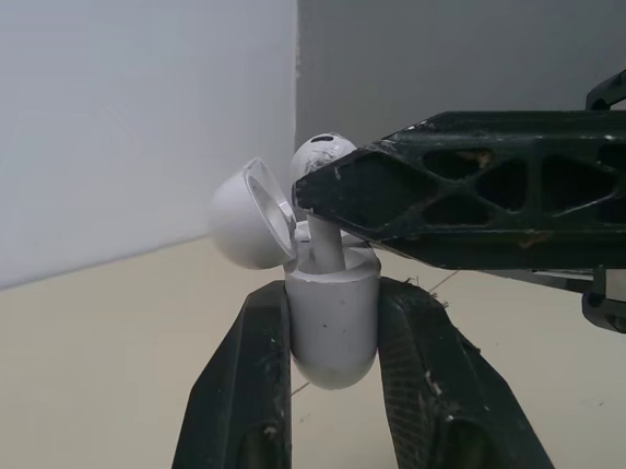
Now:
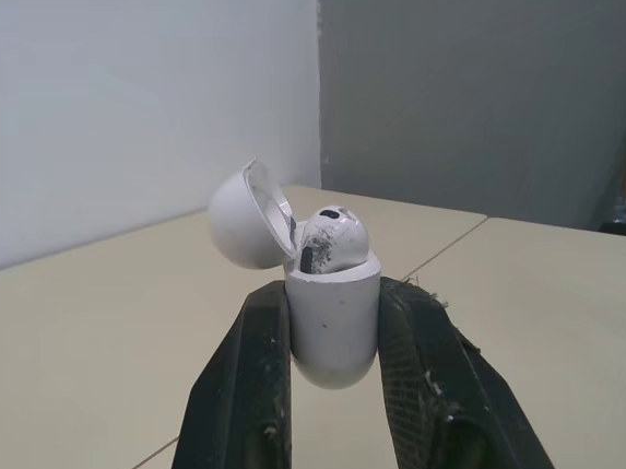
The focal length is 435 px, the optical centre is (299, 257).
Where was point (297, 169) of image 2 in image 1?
hidden
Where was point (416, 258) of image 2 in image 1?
hidden
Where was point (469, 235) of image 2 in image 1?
[441, 285]
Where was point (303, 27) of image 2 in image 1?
[283, 71]
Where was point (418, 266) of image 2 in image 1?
hidden
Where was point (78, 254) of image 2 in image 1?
[37, 290]
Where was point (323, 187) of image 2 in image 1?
hidden
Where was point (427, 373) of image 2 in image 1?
on the gripper
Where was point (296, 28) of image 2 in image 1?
[276, 72]
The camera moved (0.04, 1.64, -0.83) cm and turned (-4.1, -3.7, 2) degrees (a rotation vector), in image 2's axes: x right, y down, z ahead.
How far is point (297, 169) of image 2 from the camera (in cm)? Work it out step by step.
In image 1: hidden, so can't triangulate
Depth ≈ 87.7 cm
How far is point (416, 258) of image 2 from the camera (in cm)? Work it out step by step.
In image 1: hidden, so can't triangulate
Depth ≈ 48.4 cm
